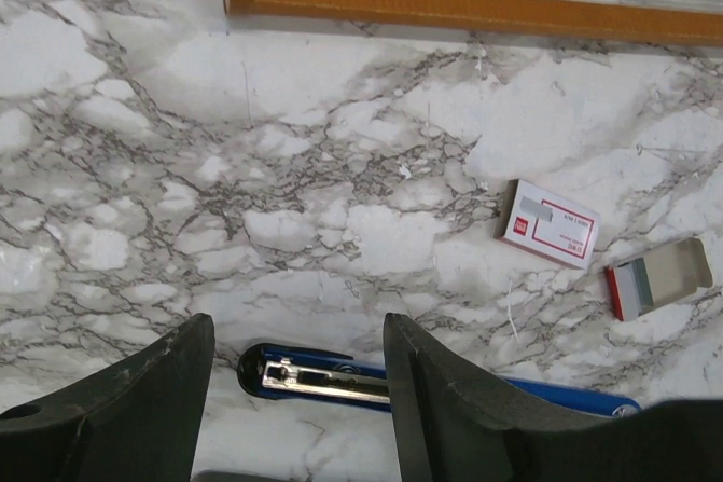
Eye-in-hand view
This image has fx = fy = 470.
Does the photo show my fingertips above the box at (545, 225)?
No.
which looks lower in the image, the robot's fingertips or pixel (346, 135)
The robot's fingertips.
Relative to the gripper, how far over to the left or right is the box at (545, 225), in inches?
Right: 5.9 in.
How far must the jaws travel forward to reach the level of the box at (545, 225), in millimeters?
About 126 mm.
